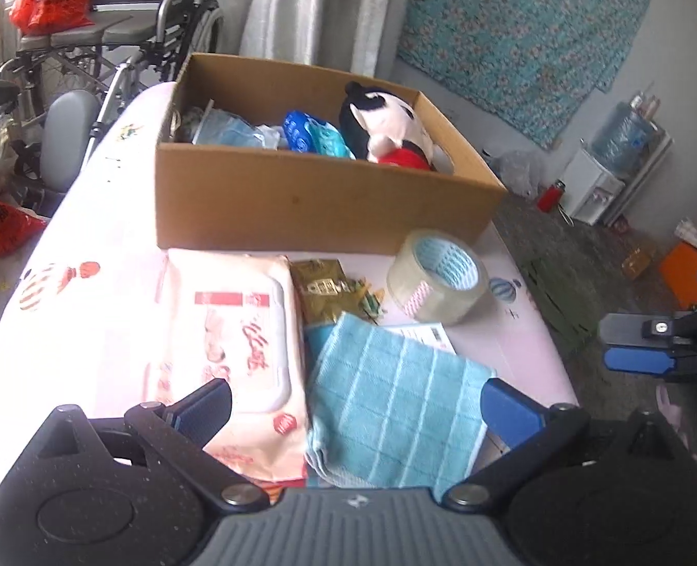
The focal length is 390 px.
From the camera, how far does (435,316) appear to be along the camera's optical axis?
400mm

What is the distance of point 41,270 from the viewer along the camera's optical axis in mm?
305

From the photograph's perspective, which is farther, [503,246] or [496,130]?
[496,130]

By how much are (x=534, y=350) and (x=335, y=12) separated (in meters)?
0.95

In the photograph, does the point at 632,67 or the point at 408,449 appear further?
the point at 632,67

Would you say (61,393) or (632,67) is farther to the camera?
(632,67)

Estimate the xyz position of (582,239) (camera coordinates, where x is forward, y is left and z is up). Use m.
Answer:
(1.895, -1.331, 0.255)

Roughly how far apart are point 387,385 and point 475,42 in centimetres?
176.0

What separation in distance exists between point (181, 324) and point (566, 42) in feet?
6.89

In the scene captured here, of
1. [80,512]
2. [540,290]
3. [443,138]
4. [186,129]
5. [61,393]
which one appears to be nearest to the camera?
[80,512]

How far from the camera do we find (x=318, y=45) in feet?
2.79

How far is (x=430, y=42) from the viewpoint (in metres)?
1.45

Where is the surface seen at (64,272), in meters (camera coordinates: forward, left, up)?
(0.306, 0.281, 0.013)

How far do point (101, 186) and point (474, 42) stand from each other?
170.2cm

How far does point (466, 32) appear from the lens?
1.42m

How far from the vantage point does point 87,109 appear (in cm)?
64.2

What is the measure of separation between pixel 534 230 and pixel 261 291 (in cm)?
176.4

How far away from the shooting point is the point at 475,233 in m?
0.47

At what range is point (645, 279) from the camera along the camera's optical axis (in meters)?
1.91

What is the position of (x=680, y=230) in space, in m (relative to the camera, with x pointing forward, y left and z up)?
(1.969, -2.370, 0.397)

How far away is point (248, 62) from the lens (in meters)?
0.49

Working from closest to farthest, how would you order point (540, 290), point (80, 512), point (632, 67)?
1. point (80, 512)
2. point (540, 290)
3. point (632, 67)

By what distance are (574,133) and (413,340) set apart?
7.186ft
